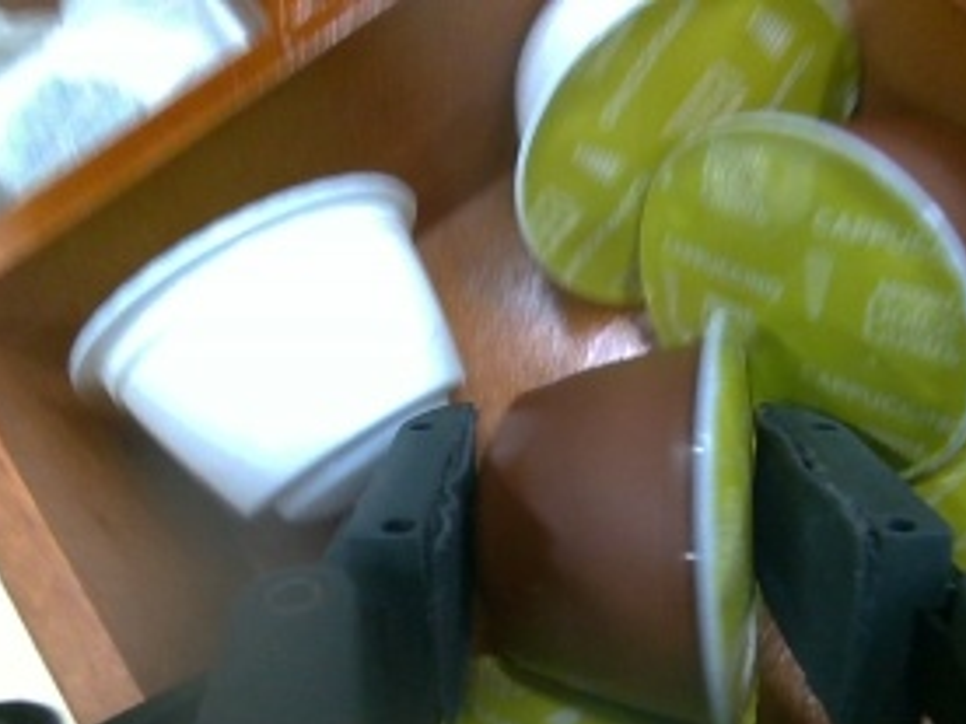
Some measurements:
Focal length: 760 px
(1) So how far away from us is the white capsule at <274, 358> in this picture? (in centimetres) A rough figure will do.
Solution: 9 cm or so.
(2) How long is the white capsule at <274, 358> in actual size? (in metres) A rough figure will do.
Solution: close to 0.04 m
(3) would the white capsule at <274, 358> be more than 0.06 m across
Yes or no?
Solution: no
